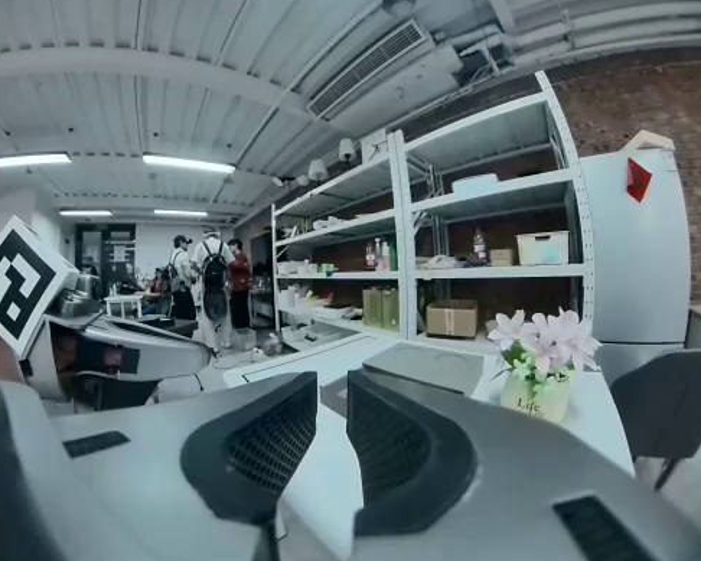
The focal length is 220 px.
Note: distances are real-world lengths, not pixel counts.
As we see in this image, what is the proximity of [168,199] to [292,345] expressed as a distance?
15.163ft

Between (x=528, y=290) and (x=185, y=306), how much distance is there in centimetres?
378.1

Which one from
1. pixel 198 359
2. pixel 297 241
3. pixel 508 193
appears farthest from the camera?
pixel 297 241

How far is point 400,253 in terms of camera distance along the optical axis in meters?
1.412

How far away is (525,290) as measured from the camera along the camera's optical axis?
138.9 cm

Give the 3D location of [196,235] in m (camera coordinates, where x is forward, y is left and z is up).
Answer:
(4.982, 4.126, 1.182)

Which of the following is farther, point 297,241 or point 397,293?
point 297,241

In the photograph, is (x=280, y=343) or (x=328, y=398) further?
(x=280, y=343)

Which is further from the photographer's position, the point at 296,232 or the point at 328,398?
the point at 296,232

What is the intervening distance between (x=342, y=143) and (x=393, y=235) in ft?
3.317

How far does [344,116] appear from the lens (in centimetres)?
182.3

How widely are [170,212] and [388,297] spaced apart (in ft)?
16.926

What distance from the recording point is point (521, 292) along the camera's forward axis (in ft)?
4.628

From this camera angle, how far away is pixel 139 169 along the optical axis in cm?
238.2

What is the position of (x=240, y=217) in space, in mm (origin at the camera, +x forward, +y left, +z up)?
(5126, 2870, 1654)

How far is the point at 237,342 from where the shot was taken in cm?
278.3

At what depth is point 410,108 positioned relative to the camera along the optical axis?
1741 millimetres

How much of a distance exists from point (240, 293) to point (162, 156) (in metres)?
2.224

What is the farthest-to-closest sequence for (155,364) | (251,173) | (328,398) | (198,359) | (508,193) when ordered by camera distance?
(251,173)
(508,193)
(328,398)
(198,359)
(155,364)

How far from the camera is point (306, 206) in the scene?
2503 mm

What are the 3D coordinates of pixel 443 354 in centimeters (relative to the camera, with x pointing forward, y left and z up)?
(52.9, -23.7, -18.7)

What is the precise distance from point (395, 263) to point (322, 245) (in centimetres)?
151.4

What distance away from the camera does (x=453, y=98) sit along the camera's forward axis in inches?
57.04
